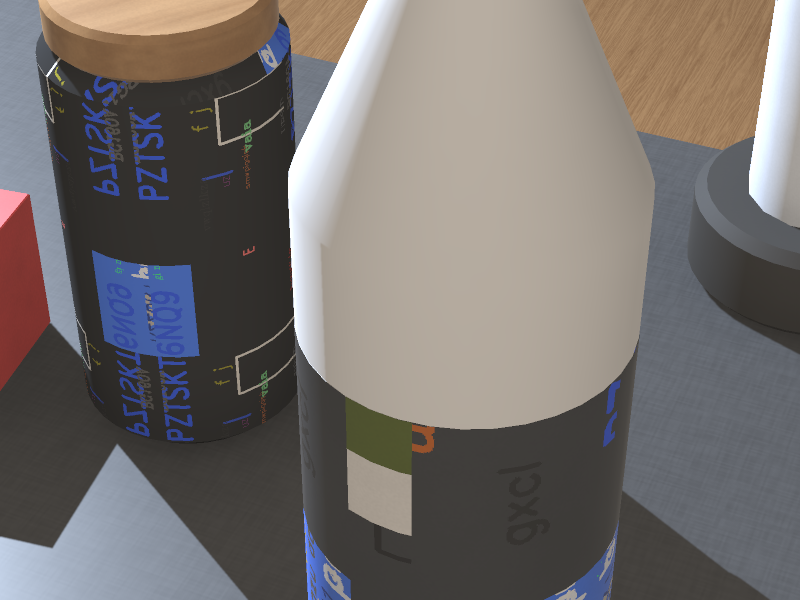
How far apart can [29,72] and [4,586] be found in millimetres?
307

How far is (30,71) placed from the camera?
749 mm

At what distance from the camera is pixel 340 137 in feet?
1.073

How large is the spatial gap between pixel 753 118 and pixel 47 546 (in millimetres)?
1674

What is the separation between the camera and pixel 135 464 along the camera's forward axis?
0.551 meters

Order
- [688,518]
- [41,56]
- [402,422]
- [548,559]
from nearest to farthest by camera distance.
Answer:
[402,422] < [548,559] < [41,56] < [688,518]

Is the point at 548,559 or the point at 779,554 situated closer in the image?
the point at 548,559

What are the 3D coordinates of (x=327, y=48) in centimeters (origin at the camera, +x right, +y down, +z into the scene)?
(-9.5, -33.0, 221.3)

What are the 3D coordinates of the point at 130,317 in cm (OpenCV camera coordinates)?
(-8.3, 0.5, 52.1)

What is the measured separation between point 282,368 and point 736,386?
15.7 centimetres

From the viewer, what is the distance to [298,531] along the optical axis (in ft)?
1.728

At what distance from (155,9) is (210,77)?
0.080 feet

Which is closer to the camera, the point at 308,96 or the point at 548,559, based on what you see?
the point at 548,559

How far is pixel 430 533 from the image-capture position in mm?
362

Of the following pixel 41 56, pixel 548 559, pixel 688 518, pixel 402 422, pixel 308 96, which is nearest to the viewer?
pixel 402 422

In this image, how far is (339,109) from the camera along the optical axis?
328 mm

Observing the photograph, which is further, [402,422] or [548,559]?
[548,559]

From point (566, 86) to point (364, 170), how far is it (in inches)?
1.63

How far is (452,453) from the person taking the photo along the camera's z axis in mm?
347

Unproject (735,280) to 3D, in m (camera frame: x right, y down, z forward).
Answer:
(0.119, -0.007, 0.600)

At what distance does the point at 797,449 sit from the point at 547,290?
0.851 ft

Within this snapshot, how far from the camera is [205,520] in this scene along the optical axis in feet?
1.741

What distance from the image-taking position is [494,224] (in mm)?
317
